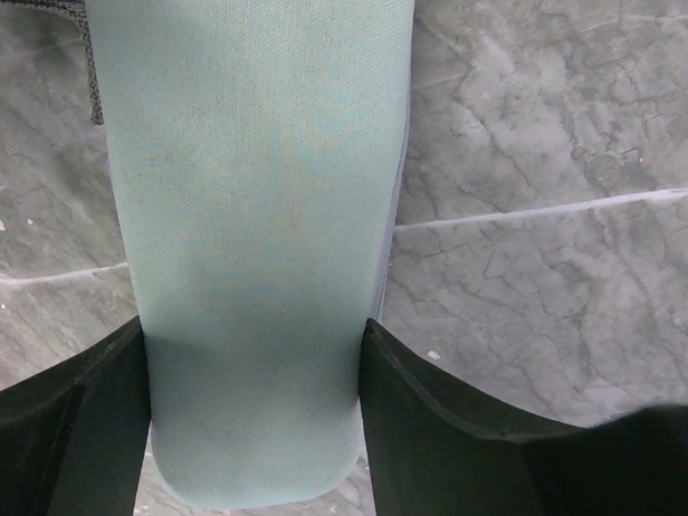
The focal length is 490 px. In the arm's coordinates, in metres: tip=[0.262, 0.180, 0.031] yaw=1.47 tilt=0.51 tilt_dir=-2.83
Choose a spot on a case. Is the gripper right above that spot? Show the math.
Case: at (254, 200)
Where the gripper would land: (258, 325)
Error right in the picture: about 0.007 m
Error up in the picture: about 0.047 m
Picture right, in the arm's axes = (cos(yaw), sin(yaw)) = (cos(1.47), sin(1.47)) = (0.101, 0.995)
Picture up, in the arm's axes = (-sin(yaw), cos(yaw)) = (-0.995, 0.101)
Move = error right * picture right + error up * picture up = 0.007 * (0.101, 0.995) + 0.047 * (-0.995, 0.101) = (-0.046, 0.012) m
New position = tip + move = (0.262, 0.180) + (-0.046, 0.012) = (0.216, 0.192) m
Distance to move = sqrt((-0.046)^2 + 0.012^2) = 0.048 m
Lined up (within 0.02 m)? 0.048 >= 0.02, so no
